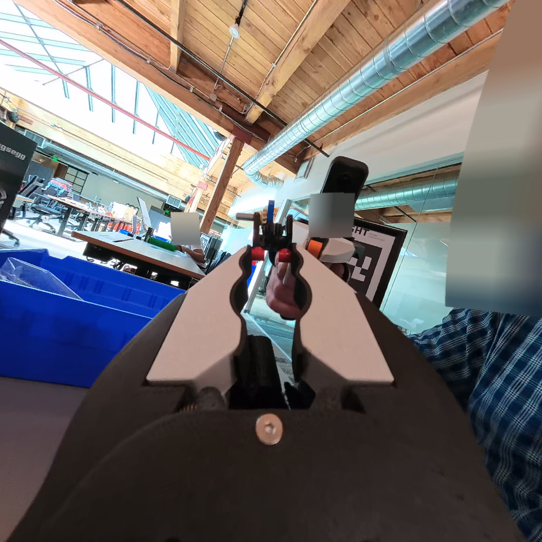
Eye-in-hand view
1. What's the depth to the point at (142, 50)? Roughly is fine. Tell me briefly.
3.2 m or so.
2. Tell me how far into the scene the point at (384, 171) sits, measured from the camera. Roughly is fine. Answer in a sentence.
It's 2.5 m away.
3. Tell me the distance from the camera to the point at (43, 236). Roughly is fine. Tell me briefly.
Depth: 3.9 m.
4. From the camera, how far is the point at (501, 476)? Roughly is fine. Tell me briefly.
Around 0.3 m.
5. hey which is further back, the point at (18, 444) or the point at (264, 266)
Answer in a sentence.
The point at (264, 266) sits farther back.
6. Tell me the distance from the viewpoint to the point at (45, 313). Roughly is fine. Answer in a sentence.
I'd say 0.2 m.
